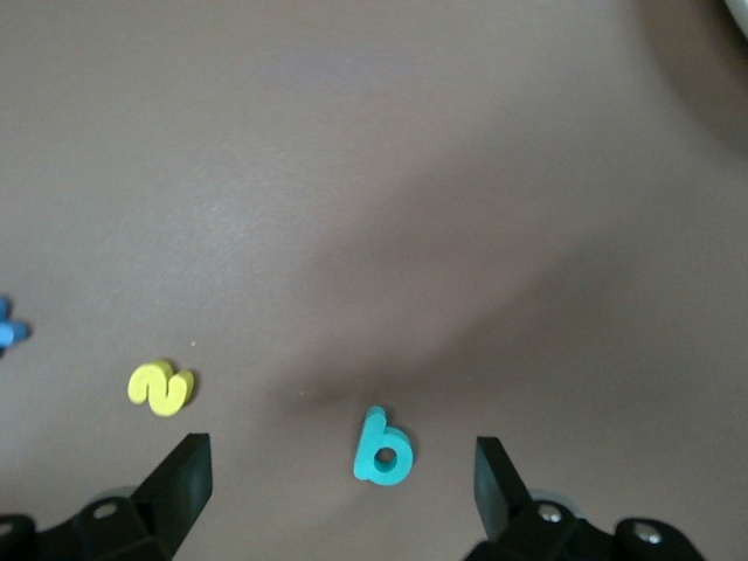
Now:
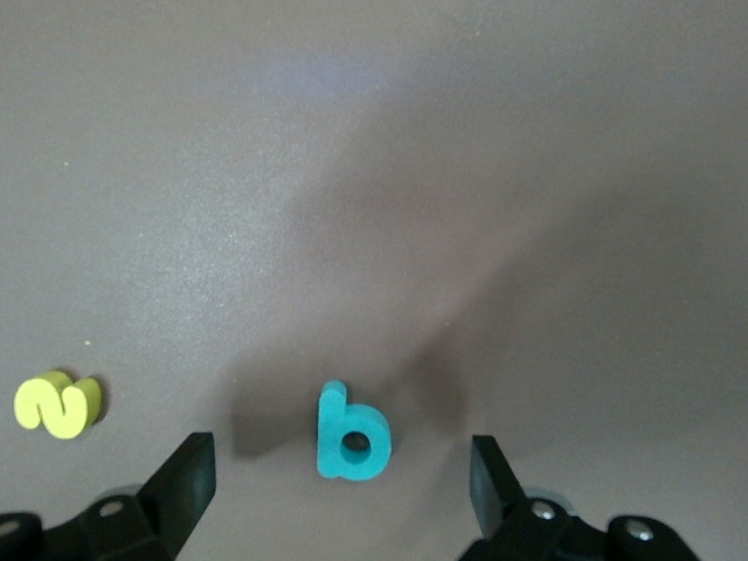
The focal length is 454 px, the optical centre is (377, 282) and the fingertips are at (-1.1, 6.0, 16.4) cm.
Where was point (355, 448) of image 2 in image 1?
[382, 460]
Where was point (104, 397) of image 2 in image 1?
[196, 387]
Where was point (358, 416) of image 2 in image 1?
[392, 436]
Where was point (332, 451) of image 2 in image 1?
[367, 460]
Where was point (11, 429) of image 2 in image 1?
[122, 401]
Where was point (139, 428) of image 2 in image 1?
[219, 415]
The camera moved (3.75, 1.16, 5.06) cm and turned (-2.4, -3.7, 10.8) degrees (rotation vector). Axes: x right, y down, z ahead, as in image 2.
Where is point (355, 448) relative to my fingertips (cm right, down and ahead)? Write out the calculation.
Same point in image 1: (382, 460)
Lens distortion: small
Corrected for the turn = (382, 460) rotated by (2.4, 3.7, -10.8) degrees = (442, 433)
Parallax in x = 442 - 355 = 87 px
Pixels from centre = 442 - 377 = 65 px
Depth = (focal length * move right - pixels from centre * move ahead) / parallax = (454 * 3.75 - 65 * 5.06) / 87 = (1702.5 - 328.9) / 87 = 1373.6 / 87 = 15.8 cm
Right of the camera = (x - centre x) * depth / focal length = (355 - 377) * 15.8 / 454 = -0.8 cm
Down from the camera = (y - centre y) * depth / focal length = (448 - 282) * 15.8 / 454 = 5.8 cm
From the fingertips = (right, down, depth) - fingertips = (-0.8, 5.8, 15.8) - (-1.1, 6.0, 16.4) = (0.3, -0.2, -0.6) cm
Between the fingers? yes
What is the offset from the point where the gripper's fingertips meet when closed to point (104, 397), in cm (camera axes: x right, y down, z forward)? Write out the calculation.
Same point in image 1: (196, 387)
Lens distortion: small
Corrected for the turn = (196, 387) rotated by (2.4, 3.7, -10.8) degrees = (251, 393)
Parallax in x = 251 - 104 = 147 px
Pixels from centre = 251 - 377 = -126 px
Depth = (focal length * move right - pixels from centre * move ahead) / parallax = (454 * 3.75 - (-126) * 5.06) / 147 = (1702.5 - (-637.56)) / 147 = 2340.06 / 147 = 15.9 cm
Right of the camera: about -9.7 cm
Down from the camera: about 4.1 cm
From the fingertips = (right, down, depth) - fingertips = (-9.7, 4.1, 15.9) - (-1.1, 6.0, 16.4) = (-8.6, -1.9, -0.5) cm
Between the fingers? no
